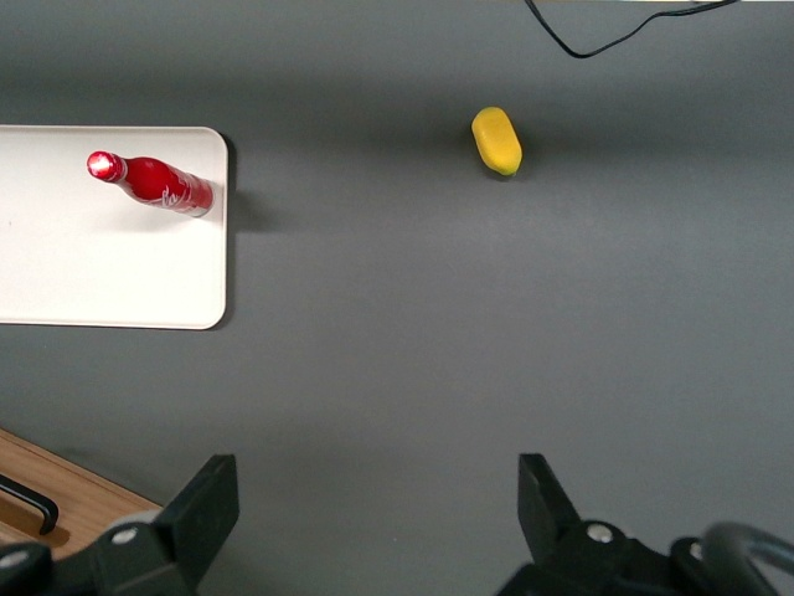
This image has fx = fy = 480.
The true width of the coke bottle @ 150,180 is 49 millimetres.
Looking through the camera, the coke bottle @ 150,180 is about 509 millimetres away.
